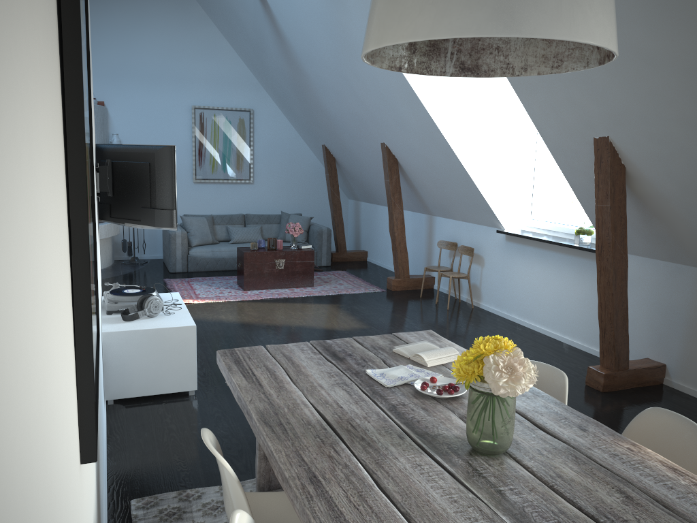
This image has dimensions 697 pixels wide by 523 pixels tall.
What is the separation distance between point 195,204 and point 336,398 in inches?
314

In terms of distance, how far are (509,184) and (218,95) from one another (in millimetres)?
5235

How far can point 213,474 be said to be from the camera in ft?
10.5

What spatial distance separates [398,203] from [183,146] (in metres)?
3.90

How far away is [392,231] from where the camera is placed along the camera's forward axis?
772 cm

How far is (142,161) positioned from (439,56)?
10.3 feet

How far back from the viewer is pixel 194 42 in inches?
367

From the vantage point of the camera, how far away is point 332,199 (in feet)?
31.6

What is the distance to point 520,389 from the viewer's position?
5.65ft

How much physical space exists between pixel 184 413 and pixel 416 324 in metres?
2.91

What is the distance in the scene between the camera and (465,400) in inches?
89.1

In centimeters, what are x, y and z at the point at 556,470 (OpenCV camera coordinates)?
(61, 61, 177)

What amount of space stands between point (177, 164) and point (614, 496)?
8862mm

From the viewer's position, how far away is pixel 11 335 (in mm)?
386

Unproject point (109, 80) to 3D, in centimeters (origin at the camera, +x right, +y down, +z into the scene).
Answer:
(-355, -269, 897)

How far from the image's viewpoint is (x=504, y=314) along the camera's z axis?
659 centimetres

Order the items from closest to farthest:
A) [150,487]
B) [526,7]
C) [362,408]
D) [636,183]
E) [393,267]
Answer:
[526,7]
[362,408]
[150,487]
[636,183]
[393,267]

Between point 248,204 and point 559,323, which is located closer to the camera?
point 559,323

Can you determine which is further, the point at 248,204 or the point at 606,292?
the point at 248,204

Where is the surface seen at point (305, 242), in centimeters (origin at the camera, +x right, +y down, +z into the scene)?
(-66, -29, 943)

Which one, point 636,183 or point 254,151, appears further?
point 254,151

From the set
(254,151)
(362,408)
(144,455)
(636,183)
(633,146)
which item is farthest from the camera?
(254,151)

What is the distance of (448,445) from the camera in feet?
6.25
